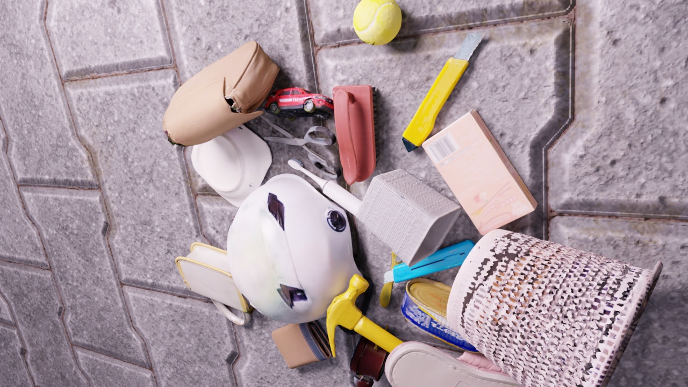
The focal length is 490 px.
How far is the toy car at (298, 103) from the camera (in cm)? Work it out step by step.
Edge pixels: (263, 105), (333, 103)
Real size across the view ~ 10.9 cm
Apparent size = sqrt((333 - 263)**2 + (105 - 103)**2) = 70 px
Distance from the camera = focal length * real size / apparent size = 490 * 10.9 / 70 = 76.3 cm
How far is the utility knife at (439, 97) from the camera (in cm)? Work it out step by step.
Edge pixels: (479, 32), (407, 150)
Real size across the view ~ 19.1 cm
Apparent size = sqrt((479 - 407)**2 + (150 - 32)**2) = 138 px
Distance from the camera = focal length * real size / apparent size = 490 * 19.1 / 138 = 67.8 cm
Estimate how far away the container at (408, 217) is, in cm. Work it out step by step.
Edge pixels: (366, 191), (443, 241)
Real size across the view ~ 13.3 cm
Apparent size = sqrt((443 - 366)**2 + (241 - 191)**2) = 92 px
Distance from the camera = focal length * real size / apparent size = 490 * 13.3 / 92 = 70.8 cm
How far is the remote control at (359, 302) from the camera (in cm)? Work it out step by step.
Edge pixels: (370, 276), (347, 334)
Real size across the view ~ 11.0 cm
Apparent size = sqrt((370 - 347)**2 + (334 - 276)**2) = 62 px
Distance from the camera = focal length * real size / apparent size = 490 * 11.0 / 62 = 86.9 cm
